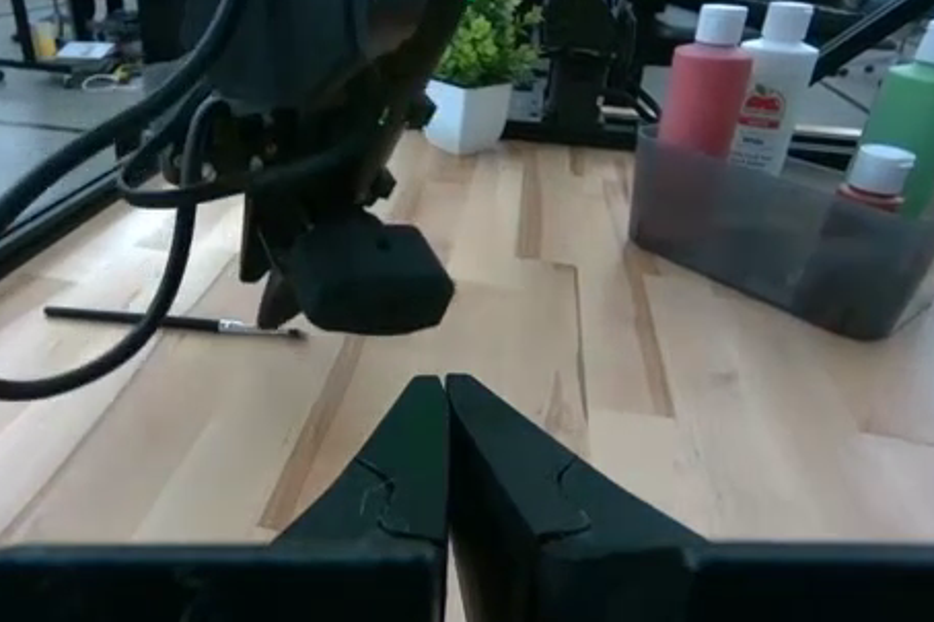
the dark grey holder at pixel (850,264) offset from gripper (L/R) (cm; use signs: + is right) = 26.0
remaining fingertip advance to the dark grey holder at pixel (850,264) (cm) = 26.8
